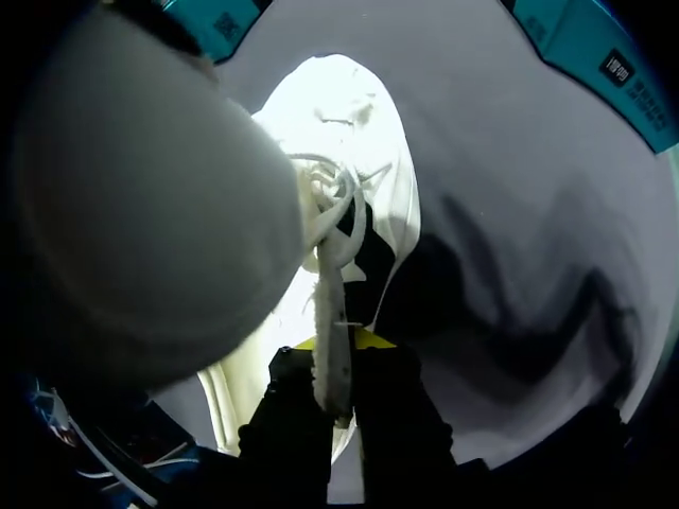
Depth of the spot at (520, 336) from the viewer? Tell me briefly.
Answer:
Its depth is about 0.123 m.
Depth of the spot at (532, 229) from the viewer? Tell me briefly.
Answer:
Approximately 0.125 m.
Camera distance of the spot at (511, 326)? Tell me briefly.
Answer:
I'd estimate 0.126 m.
